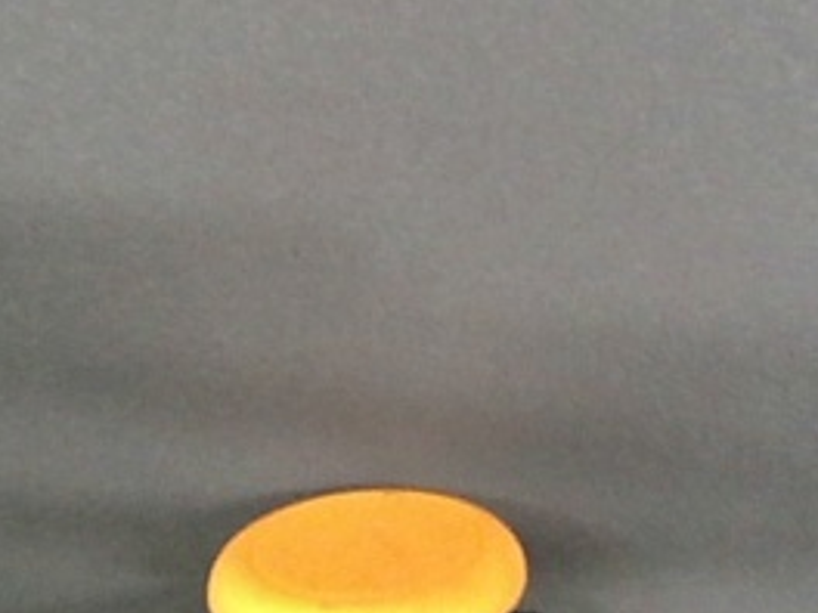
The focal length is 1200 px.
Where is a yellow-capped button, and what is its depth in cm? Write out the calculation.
Pixel: (364, 580)
Opposite edges: (209, 582), (525, 582)
Span in pixels = 525 − 209 = 316 px
True span ≈ 3.9 cm
Distance from the camera = focal length × true span ÷ span in pixels = 1200 × 3.9 ÷ 316 = 14.8 cm
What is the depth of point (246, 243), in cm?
16.1
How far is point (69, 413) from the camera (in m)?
0.17
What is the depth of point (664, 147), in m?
0.16
